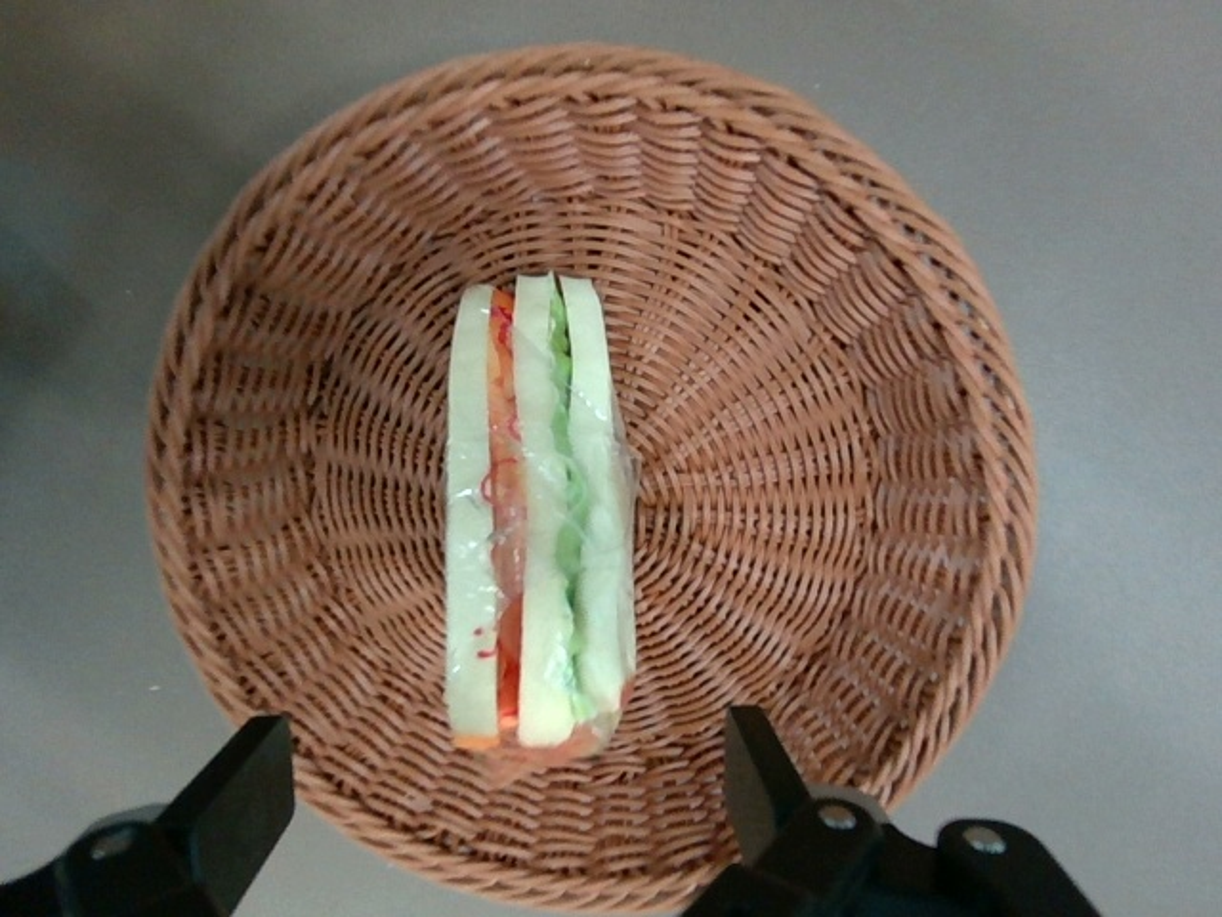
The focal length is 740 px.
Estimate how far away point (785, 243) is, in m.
0.249
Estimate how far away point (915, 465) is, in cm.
25.4
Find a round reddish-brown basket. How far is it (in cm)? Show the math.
Pixel: (821, 476)
Edges: (191, 653), (986, 288)
Apparent size = sqrt((986 - 191)**2 + (653 - 288)**2) = 875 px
Actual size ~ 29.3 cm
Distance from the camera = focal length * actual size / apparent size = 740 * 29.3 / 875 = 24.8 cm
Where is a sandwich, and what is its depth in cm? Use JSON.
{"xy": [537, 516], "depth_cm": 19.8}
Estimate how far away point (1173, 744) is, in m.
0.298
